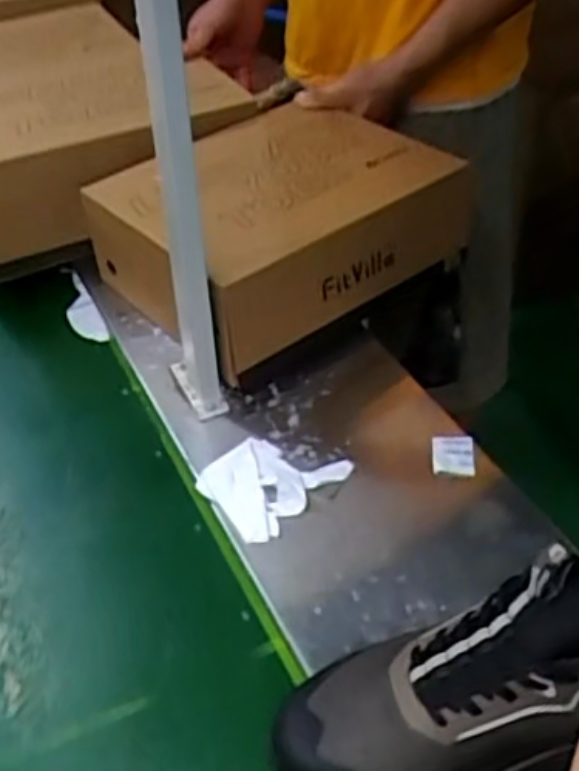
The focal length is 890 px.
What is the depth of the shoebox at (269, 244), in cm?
96.6
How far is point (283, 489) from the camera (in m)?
0.76
